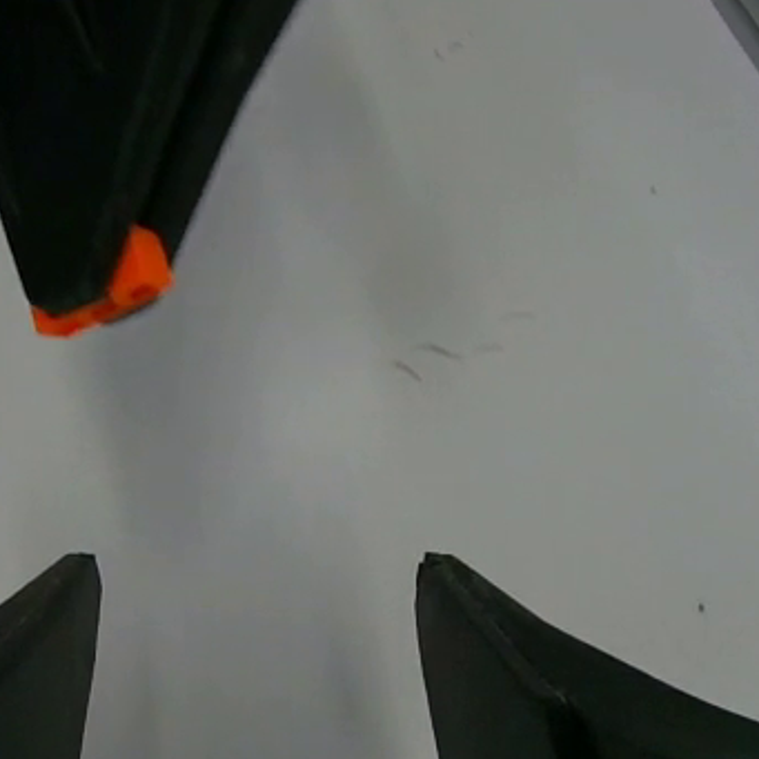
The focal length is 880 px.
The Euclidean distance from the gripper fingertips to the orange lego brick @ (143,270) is 55 millimeters.
